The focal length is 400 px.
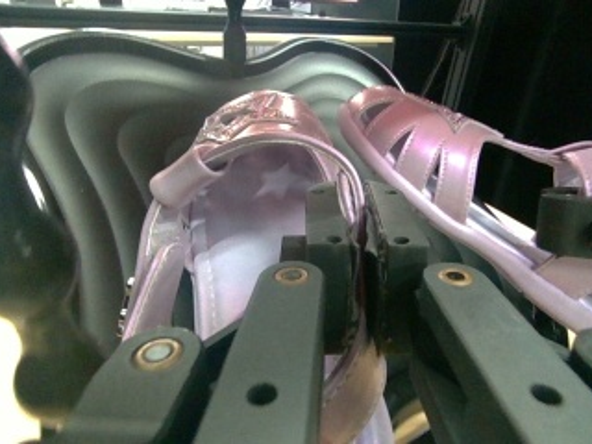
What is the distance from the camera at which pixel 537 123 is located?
110.7cm

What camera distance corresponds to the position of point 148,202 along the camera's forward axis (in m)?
0.218

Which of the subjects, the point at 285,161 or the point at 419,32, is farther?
the point at 419,32

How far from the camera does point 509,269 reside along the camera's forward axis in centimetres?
17.4

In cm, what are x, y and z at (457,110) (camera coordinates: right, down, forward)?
(50.8, -35.1, 121.9)

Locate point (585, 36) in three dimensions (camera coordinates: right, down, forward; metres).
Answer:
(0.732, -0.471, 0.955)

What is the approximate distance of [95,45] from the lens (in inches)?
9.92

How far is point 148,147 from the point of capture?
23.5 cm

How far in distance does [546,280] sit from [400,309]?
124 millimetres

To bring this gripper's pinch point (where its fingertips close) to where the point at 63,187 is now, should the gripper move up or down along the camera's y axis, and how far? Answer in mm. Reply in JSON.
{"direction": "up", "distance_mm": 23}

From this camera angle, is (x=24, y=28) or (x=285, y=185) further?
(x=24, y=28)

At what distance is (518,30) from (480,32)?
0.335 ft

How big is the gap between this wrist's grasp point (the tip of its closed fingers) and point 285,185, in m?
0.044

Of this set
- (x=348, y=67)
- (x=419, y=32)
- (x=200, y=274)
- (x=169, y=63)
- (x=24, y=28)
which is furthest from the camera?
(x=419, y=32)

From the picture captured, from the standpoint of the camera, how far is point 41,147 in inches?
8.46

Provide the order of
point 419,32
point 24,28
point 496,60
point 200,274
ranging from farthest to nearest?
1. point 496,60
2. point 419,32
3. point 24,28
4. point 200,274

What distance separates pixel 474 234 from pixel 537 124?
1156mm

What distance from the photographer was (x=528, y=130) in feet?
3.719

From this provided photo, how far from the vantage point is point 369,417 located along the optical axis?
0.090 metres

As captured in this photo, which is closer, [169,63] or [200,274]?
[200,274]

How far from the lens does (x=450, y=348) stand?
0.061 metres

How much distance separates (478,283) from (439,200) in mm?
107

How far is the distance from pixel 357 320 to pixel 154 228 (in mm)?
81

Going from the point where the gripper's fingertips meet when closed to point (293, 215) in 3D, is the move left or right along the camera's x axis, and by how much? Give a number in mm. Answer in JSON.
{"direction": "left", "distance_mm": 19}

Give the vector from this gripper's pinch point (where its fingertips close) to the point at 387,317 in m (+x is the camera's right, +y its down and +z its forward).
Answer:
(0.000, 0.013, -0.030)

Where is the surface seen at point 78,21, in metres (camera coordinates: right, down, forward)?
(-0.413, -0.383, 0.786)
